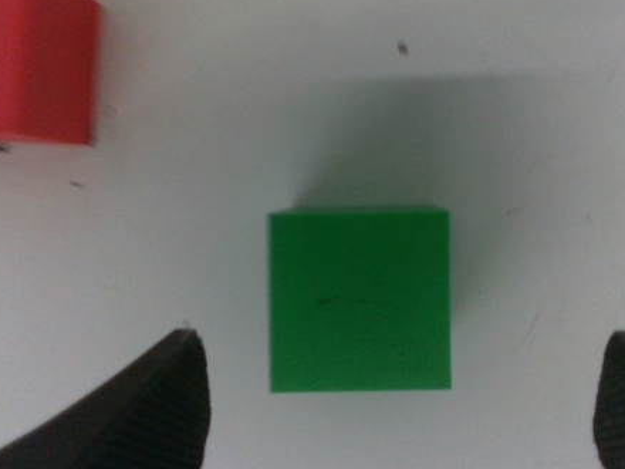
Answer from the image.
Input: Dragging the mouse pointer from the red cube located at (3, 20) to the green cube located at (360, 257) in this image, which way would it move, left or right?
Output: right
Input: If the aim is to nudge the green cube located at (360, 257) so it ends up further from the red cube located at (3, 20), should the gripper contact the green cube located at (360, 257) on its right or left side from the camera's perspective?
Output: left
